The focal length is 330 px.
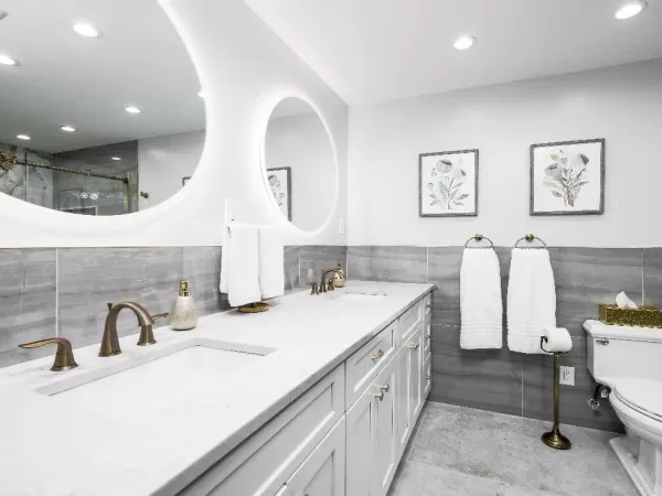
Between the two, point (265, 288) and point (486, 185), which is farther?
point (486, 185)

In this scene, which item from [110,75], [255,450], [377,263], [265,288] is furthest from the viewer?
[377,263]

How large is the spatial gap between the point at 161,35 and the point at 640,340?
106 inches

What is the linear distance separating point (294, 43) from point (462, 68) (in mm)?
1103

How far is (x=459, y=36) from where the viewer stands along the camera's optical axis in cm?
182

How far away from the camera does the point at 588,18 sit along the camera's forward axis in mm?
1621

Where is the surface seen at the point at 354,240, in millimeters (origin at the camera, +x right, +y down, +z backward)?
(207, -58, -2759)

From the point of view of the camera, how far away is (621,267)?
1988mm

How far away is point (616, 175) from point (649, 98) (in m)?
0.49

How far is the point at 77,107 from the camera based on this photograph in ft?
3.14

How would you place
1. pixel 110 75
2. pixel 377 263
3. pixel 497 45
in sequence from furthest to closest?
pixel 377 263, pixel 497 45, pixel 110 75

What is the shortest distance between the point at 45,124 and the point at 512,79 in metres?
2.58

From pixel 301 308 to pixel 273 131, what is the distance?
0.93m

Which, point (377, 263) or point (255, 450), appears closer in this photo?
point (255, 450)

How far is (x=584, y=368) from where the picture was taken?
6.77 ft

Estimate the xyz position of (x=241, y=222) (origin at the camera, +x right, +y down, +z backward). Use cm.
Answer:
(-40, -12, -153)

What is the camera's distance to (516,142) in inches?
88.5

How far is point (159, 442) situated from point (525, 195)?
2434 millimetres

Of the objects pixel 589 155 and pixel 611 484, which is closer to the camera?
pixel 611 484

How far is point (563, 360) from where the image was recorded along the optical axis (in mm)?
2112

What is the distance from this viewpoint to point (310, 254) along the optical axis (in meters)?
2.13

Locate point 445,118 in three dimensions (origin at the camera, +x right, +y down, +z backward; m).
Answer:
(0.87, -0.98, -2.47)

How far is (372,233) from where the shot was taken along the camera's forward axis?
2.71 meters
